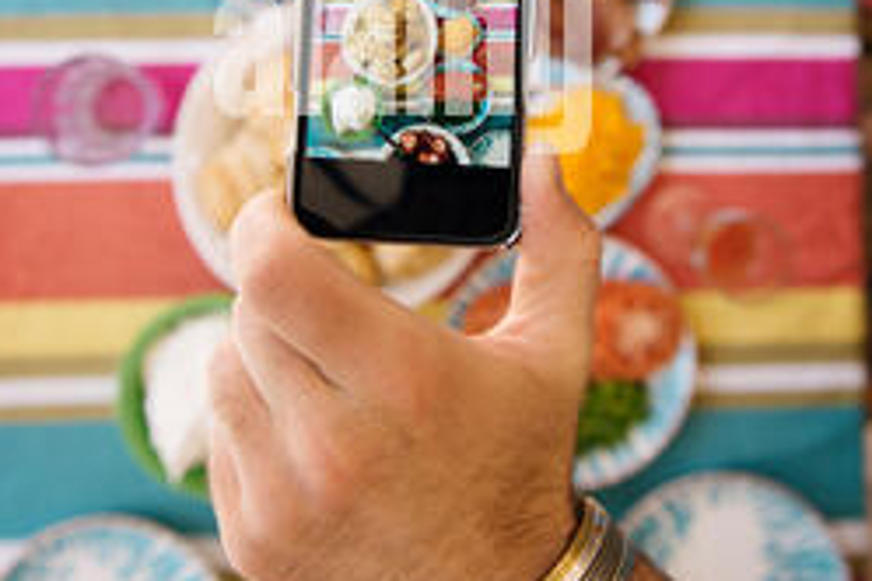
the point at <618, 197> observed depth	1.218 m
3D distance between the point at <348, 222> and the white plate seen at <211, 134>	0.329 m
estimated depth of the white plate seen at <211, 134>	1.190 m
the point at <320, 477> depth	0.833 m
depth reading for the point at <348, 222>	0.890 m
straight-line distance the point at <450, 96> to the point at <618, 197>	0.367 m
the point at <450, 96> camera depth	0.895 m
